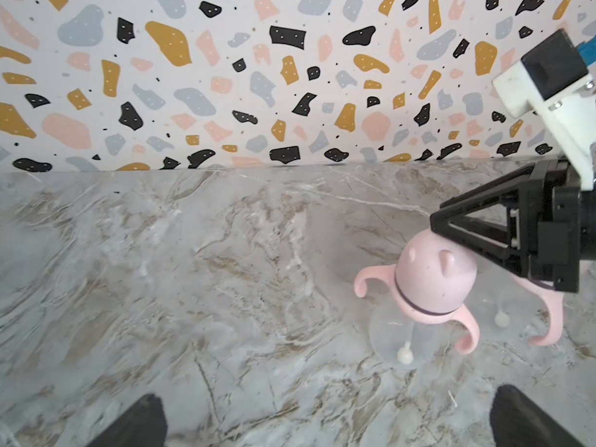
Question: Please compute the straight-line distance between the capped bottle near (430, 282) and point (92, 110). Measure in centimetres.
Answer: Approximately 51.0 cm.

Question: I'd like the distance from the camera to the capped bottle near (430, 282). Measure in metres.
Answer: Looks like 0.277 m.

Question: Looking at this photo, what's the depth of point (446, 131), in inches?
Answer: I'd say 25.2 in.

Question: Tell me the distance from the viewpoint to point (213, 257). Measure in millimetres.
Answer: Approximately 467 mm.

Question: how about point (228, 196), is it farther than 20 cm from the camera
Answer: yep

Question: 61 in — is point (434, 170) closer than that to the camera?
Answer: yep

